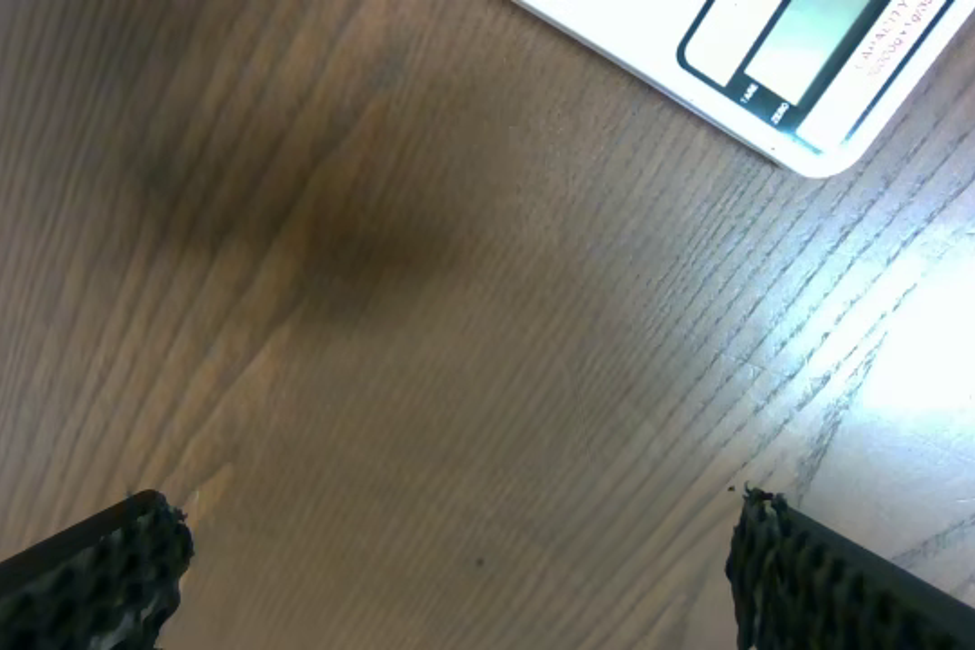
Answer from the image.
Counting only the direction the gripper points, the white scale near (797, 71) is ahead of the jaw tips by 0.105 m.
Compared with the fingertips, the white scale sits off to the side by 0.093 m right.
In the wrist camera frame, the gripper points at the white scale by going up.
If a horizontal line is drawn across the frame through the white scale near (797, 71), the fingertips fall below it.
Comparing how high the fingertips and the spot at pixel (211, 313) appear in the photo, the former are lower.
